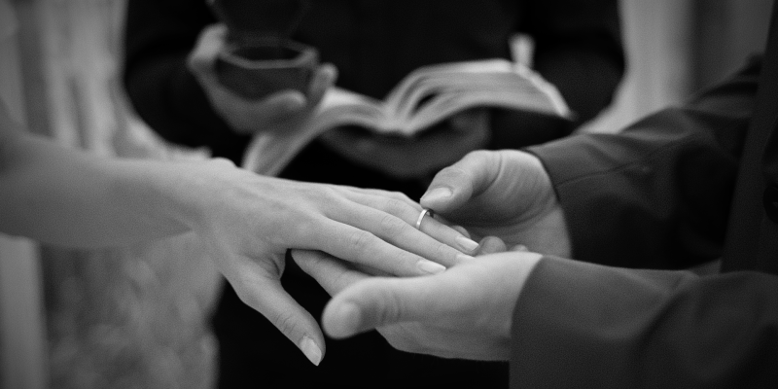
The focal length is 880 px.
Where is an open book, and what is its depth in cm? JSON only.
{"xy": [412, 106], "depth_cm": 79.5}
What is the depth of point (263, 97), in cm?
77.4
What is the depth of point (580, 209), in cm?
67.6
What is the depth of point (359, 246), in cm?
59.5
